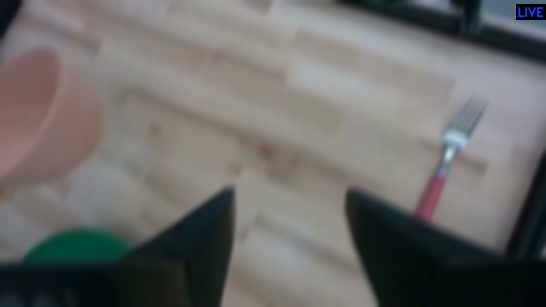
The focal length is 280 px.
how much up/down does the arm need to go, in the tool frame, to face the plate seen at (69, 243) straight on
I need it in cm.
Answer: down 19.9
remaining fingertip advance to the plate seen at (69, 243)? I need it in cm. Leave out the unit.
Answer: 22.2
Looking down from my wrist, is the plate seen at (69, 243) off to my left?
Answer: yep
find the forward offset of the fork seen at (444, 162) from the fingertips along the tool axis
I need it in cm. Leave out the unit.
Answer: 22.3
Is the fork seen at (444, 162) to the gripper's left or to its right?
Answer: right
